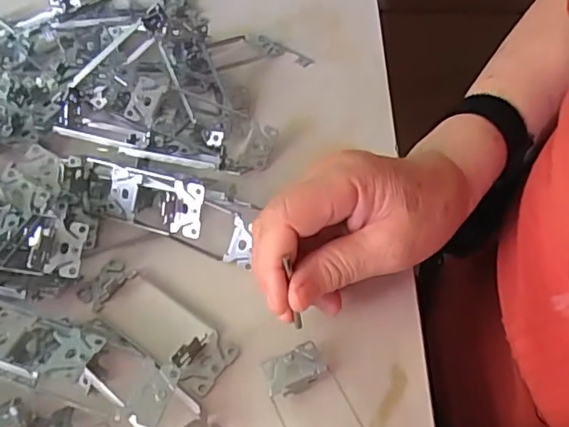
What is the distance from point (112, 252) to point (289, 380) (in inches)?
5.67

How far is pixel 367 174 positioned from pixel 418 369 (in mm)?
114

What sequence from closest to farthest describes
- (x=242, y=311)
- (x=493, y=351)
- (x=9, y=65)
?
1. (x=242, y=311)
2. (x=493, y=351)
3. (x=9, y=65)

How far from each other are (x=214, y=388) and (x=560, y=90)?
0.279 metres

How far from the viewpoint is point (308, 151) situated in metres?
0.387

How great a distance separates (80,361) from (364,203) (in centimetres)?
16.6

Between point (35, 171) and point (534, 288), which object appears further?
point (35, 171)

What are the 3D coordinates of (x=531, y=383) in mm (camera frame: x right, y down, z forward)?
(135, 93, 291)

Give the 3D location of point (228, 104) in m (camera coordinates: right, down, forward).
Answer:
(-0.043, -0.084, 0.406)

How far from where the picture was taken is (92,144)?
1.251 ft

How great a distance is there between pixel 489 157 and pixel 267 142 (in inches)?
5.95

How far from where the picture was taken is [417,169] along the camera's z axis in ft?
0.954

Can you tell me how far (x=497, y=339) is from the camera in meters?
0.357

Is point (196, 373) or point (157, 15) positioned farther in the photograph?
point (157, 15)

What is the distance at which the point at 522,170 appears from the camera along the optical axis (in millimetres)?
341

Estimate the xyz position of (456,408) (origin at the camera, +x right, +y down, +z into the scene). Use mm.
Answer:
(117, 133, 361)

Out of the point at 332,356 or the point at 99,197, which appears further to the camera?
the point at 99,197

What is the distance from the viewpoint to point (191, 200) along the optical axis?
0.324 metres

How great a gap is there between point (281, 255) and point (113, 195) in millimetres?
137

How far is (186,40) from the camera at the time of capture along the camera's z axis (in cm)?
40.7

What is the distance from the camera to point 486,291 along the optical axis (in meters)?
0.367

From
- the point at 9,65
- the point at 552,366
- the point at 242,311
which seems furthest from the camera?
the point at 9,65

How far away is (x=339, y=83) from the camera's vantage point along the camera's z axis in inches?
17.17
